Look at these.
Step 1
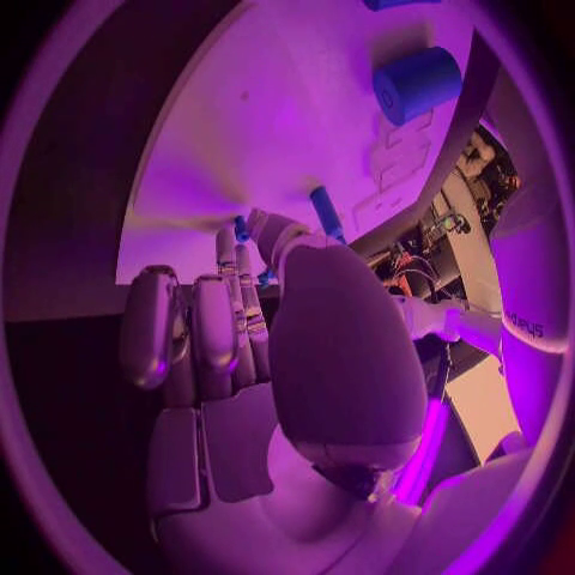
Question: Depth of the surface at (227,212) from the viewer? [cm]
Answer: 13.0

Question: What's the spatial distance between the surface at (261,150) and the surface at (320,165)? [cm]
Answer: 5.8

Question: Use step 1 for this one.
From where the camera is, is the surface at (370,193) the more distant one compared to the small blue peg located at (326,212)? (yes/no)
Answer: yes

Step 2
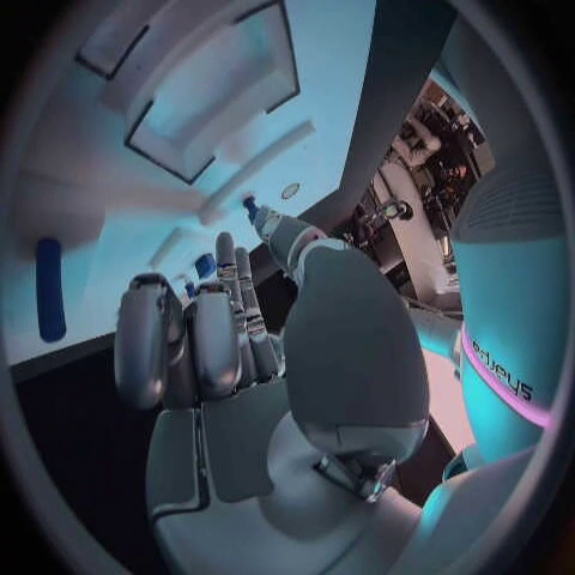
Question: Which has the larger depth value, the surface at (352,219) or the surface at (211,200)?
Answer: surface at (352,219)

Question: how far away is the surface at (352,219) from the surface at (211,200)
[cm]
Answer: 56.8

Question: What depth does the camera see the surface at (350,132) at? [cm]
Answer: 12.6

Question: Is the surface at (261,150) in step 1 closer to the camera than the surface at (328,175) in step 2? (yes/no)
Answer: yes

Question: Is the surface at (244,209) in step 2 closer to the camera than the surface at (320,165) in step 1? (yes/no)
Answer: no

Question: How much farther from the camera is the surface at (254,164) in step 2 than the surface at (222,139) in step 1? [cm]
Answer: 3.0

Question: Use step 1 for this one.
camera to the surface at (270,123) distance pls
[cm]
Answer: 7.9

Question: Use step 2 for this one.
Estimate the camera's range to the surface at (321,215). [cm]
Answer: 33.8

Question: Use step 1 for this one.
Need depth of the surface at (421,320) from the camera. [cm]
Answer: 36.2

